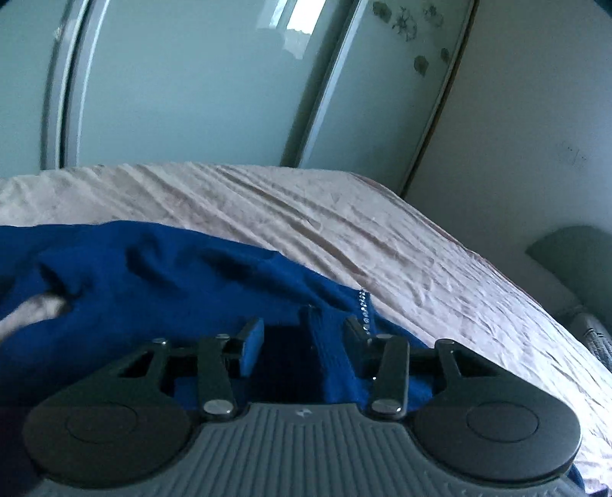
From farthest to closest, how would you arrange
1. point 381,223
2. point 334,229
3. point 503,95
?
point 503,95 > point 381,223 > point 334,229

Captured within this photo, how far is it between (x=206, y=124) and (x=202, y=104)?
0.057 m

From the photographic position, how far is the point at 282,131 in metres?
0.829

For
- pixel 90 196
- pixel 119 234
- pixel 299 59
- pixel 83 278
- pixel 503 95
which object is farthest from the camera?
pixel 503 95

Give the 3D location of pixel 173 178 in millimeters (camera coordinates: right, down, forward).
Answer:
(-168, -100, 328)

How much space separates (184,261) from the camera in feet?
0.688

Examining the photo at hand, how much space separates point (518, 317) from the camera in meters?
0.353

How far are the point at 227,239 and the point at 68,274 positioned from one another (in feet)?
0.480

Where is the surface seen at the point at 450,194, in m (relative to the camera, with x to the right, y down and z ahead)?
(0.739, -0.316, 1.287)

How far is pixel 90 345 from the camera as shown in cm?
12.0

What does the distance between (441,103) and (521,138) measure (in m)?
0.462

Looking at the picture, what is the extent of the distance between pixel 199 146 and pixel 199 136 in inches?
1.08

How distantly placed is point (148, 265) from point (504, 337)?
39.7 centimetres

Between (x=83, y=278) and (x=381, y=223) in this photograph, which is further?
(x=381, y=223)

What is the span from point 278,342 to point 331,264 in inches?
5.63

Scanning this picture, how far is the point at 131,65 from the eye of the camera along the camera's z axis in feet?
1.443

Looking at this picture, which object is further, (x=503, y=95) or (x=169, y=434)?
(x=503, y=95)

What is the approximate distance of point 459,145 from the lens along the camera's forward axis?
1.203m

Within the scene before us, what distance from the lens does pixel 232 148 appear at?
761mm

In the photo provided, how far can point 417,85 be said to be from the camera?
1.037 metres

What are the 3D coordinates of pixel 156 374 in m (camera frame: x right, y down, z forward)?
(-0.040, 0.032, 0.064)

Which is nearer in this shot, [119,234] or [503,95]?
[119,234]

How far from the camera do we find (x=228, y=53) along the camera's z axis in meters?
0.567
